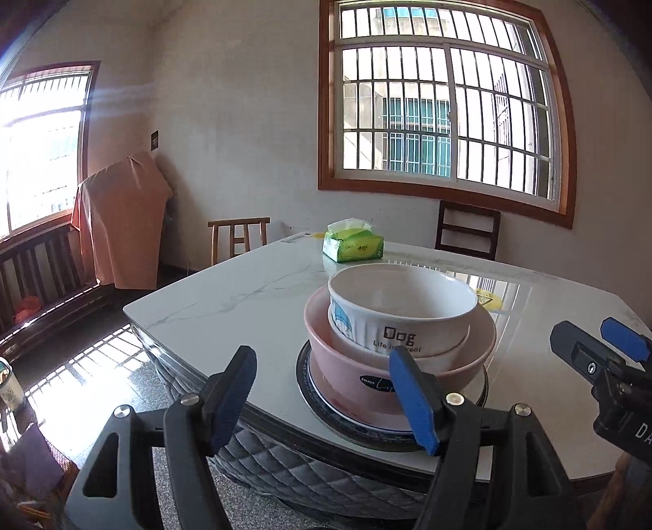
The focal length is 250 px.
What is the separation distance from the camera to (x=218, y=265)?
0.57 metres

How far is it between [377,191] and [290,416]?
1.23 m

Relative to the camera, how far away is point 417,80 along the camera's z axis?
3.448ft

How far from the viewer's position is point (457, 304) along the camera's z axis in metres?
0.17

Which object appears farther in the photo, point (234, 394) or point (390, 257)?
point (390, 257)

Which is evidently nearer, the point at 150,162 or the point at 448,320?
the point at 448,320

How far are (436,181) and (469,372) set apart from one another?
131.6cm

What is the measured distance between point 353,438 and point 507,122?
166.9 centimetres

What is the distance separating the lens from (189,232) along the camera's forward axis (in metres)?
1.92

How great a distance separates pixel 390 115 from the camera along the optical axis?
3.986ft

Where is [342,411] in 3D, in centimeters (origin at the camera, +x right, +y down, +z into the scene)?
(1.4, 9.0, 15.6)

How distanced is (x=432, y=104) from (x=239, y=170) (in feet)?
4.31

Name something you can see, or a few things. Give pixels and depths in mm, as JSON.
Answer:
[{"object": "white bowl", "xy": [401, 302], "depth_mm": 201}, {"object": "dark-rimmed plate", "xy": [367, 434], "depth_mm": 146}, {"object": "green tissue pack", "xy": [353, 245], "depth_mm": 574}, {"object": "pink bowl", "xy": [338, 359], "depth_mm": 137}]

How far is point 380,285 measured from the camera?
0.21 m

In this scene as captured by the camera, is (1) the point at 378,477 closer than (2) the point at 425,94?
Yes

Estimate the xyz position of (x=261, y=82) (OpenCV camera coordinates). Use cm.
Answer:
(-39.5, -130.0, 121.9)

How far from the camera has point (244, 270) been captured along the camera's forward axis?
54.0cm

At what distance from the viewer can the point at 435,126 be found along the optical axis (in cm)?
113.1
